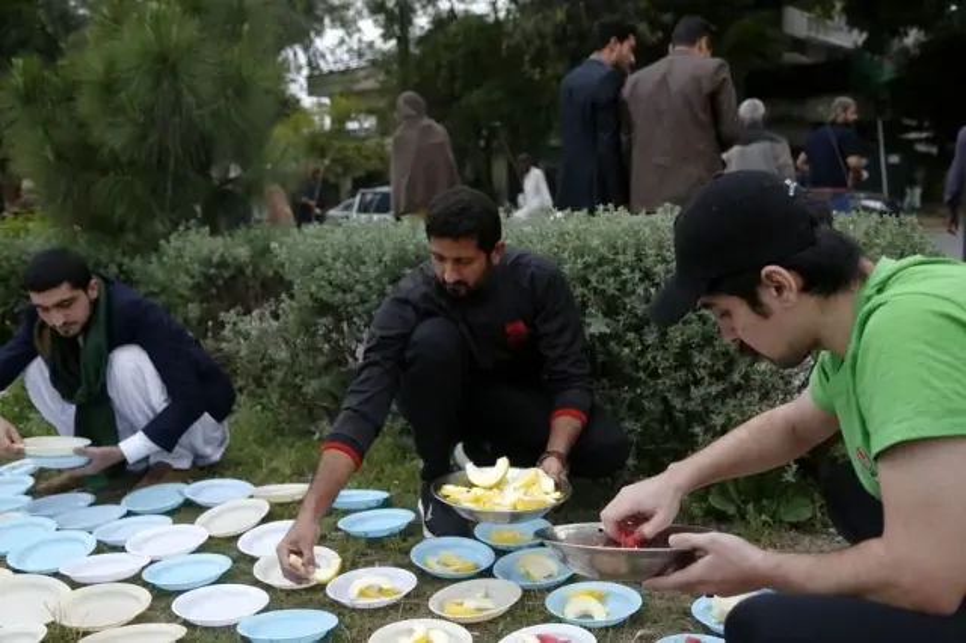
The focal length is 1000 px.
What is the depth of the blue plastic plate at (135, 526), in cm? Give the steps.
Edges: (97, 540), (168, 516)
Actual span ≈ 25.4 cm
Span in the image = √((168 - 97)² + (540 - 516)²) = 75 px
Distance = focal length · actual span / span in the image = 1000 · 25.4 / 75 = 338.7 cm
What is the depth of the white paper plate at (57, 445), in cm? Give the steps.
Edges: (23, 443), (90, 443)
Actual span ≈ 23.7 cm
Span in the image = 90 - 23 = 67 px
Distance = focal length · actual span / span in the image = 1000 · 23.7 / 67 = 353.7 cm
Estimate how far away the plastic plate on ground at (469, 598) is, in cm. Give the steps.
Edges: (428, 607), (522, 593)
Actual span ≈ 26.3 cm
Span in the image = √((522 - 428)² + (607 - 593)²) = 95 px
Distance = focal length · actual span / span in the image = 1000 · 26.3 / 95 = 276.8 cm
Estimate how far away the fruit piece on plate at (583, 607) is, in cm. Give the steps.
Edges: (563, 609), (607, 611)
Actual span ≈ 11.6 cm
Span in the image = √((607 - 563)² + (611 - 609)²) = 44 px
Distance = focal length · actual span / span in the image = 1000 · 11.6 / 44 = 263.6 cm
